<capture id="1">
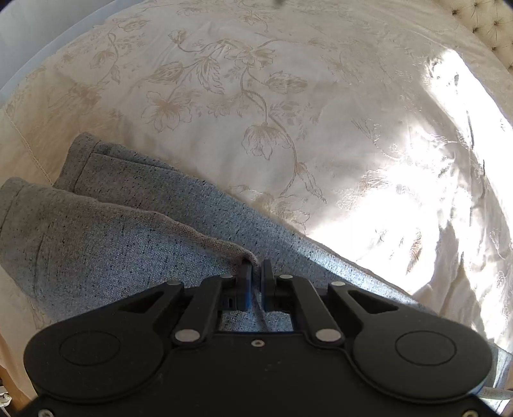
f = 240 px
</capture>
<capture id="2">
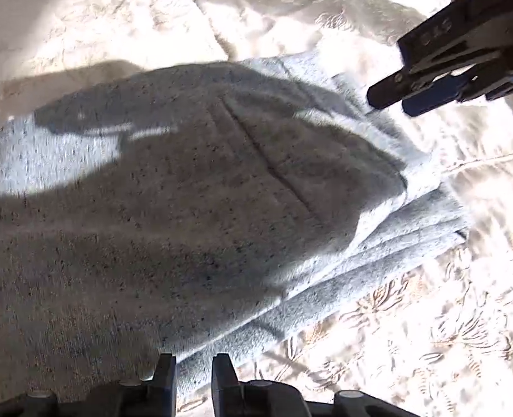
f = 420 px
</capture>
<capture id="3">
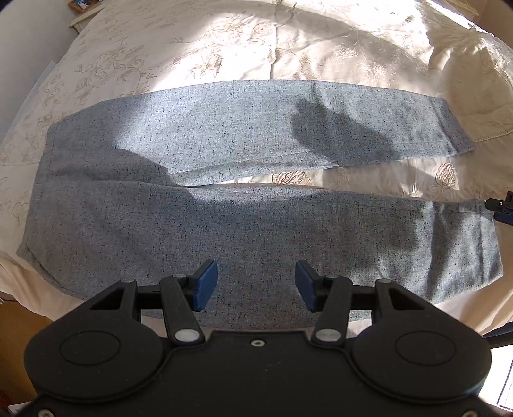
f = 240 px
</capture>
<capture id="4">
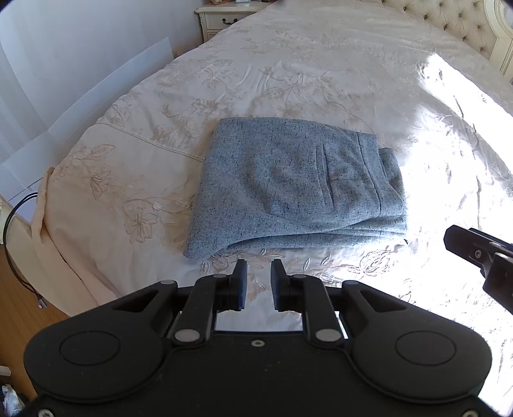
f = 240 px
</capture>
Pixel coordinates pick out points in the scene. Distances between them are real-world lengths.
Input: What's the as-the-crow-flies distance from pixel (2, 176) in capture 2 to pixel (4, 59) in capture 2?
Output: 9.9 inches.
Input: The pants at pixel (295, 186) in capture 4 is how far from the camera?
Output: 12.3 inches.
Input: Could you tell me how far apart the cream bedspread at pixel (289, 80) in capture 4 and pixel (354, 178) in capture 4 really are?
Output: 13.7 inches.
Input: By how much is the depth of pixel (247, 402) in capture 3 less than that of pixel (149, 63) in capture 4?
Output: 45.2 inches.
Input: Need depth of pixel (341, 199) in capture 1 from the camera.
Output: 10.9 inches.
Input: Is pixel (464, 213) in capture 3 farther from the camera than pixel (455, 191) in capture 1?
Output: No.
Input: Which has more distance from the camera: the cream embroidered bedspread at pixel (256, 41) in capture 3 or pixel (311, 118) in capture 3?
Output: The cream embroidered bedspread at pixel (256, 41) in capture 3.
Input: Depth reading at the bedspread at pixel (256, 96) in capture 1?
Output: 12.2 inches.
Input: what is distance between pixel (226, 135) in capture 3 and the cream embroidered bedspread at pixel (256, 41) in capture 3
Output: 10.3 inches.
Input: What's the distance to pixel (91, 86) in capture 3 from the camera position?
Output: 17.3 inches.
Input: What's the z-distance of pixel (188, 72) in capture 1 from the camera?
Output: 12.2 inches.
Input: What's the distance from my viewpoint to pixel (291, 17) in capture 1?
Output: 16.3 inches.
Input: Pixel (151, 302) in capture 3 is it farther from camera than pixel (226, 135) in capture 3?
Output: No.
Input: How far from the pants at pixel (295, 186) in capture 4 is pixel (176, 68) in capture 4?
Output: 20.9 inches.
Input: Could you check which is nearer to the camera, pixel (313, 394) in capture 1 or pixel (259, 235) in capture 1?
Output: Pixel (313, 394) in capture 1.
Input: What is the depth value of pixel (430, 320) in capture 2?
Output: 10.1 inches.
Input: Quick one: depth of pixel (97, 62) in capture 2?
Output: 15.4 inches.
